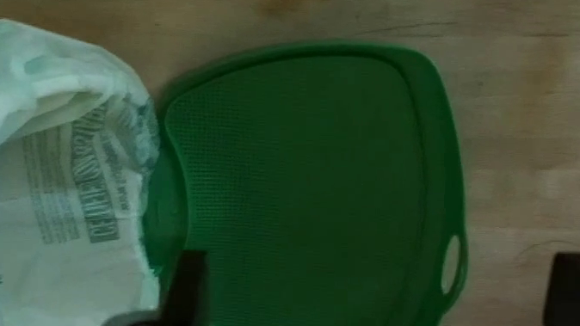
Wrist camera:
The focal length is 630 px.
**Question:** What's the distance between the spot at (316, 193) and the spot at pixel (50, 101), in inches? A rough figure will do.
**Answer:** ~8 inches

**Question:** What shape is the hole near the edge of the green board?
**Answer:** An elongated oval

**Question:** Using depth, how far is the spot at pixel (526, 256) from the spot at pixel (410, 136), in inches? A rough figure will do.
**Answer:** ~6 inches

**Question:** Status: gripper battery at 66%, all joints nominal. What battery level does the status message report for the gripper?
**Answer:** The gripper battery is at 66%.

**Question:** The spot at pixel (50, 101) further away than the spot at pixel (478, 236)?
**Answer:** no

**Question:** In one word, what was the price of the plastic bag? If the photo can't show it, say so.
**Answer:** Unknown

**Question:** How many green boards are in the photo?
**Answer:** There is one green board.

